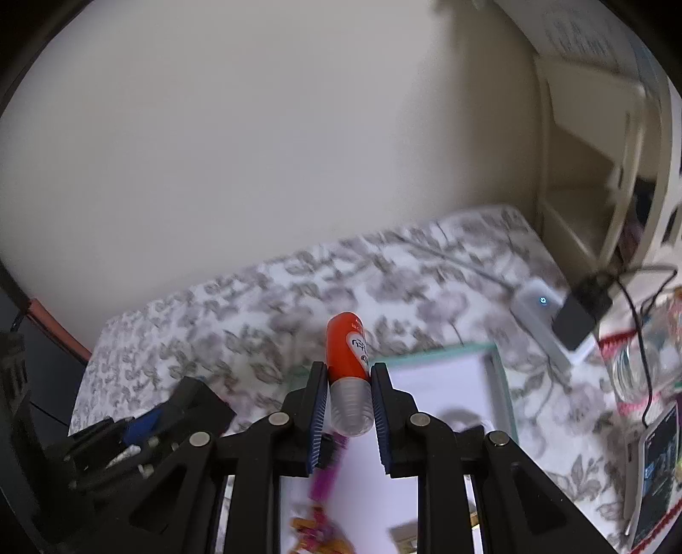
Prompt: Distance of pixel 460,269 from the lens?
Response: Close to 34.1 cm.

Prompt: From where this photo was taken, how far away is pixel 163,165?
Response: It's roughly 34.9 cm from the lens.

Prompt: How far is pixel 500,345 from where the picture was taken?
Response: Estimated at 25.8 cm.

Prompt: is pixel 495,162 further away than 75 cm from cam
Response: no

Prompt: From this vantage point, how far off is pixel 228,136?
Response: Looks like 33.1 cm.

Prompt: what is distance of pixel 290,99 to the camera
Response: It's about 29.6 cm away.

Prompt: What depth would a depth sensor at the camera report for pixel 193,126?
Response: About 30.7 cm.

